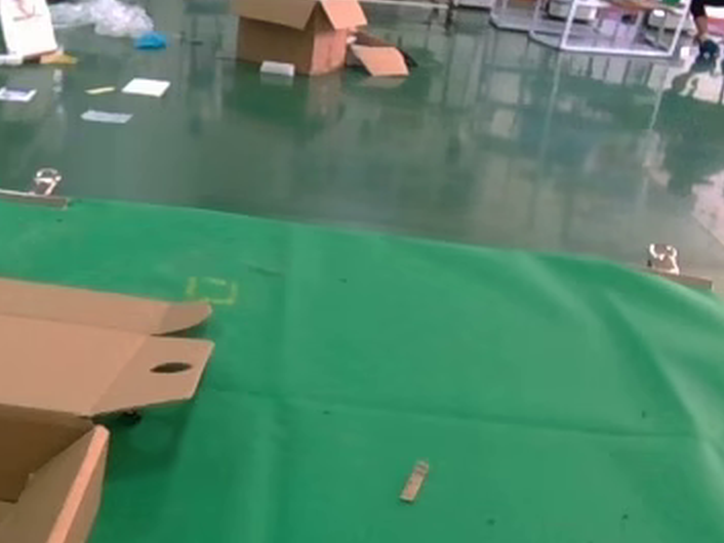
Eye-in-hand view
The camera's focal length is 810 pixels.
is pixel x=353, y=416 more distant from the lens than pixel x=374, y=179
no
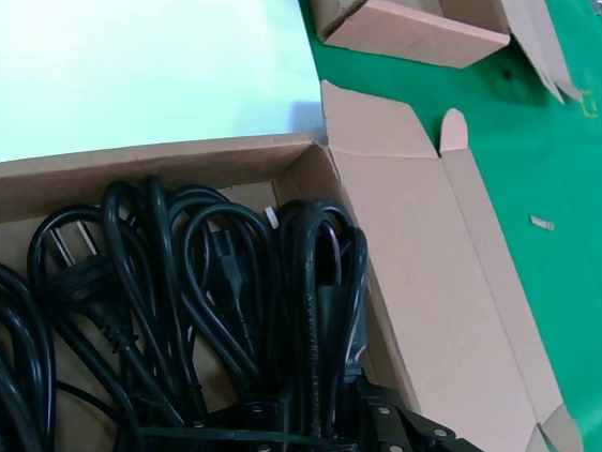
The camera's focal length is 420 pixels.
is pixel x=573, y=391 more distant from the lens than pixel x=126, y=363
yes
